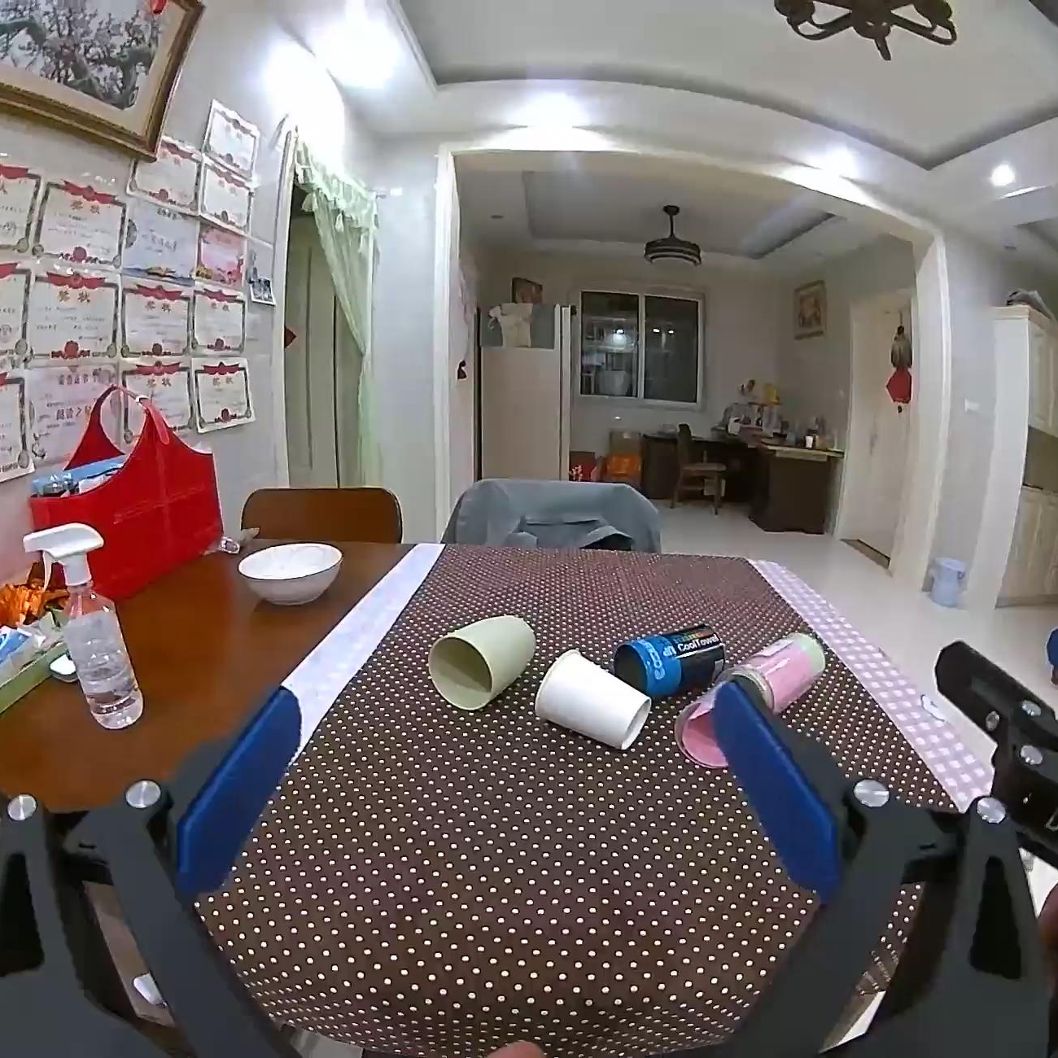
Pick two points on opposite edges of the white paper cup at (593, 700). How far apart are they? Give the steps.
True size ~ 6.1 cm
Opposite edges: (573, 732), (611, 674)
Apparent size = sqrt((611 - 573)**2 + (732 - 674)**2) = 69 px
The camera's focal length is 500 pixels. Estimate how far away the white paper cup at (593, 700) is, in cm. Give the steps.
Depth = focal length * true size / apparent size = 500 * 6.1 / 69 = 44.2 cm
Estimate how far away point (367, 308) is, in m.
2.242
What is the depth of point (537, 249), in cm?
444.3
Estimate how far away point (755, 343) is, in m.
4.591
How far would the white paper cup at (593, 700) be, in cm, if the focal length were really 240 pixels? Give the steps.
Depth = focal length * true size / apparent size = 240 * 6.1 / 69 = 21.2 cm
